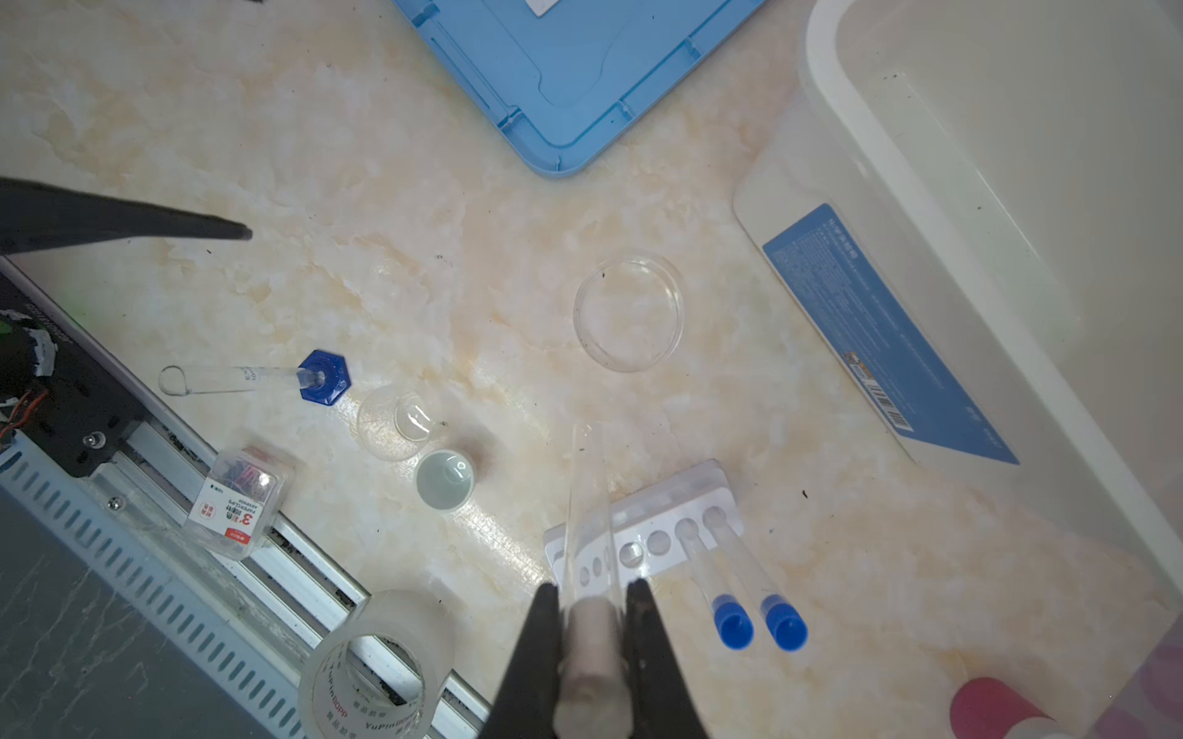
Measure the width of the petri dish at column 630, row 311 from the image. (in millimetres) 93 mm
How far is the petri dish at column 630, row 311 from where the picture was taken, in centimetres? 35.0 cm
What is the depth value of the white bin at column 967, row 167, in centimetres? 35.2 cm
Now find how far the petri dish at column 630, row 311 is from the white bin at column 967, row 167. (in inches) 12.2 in
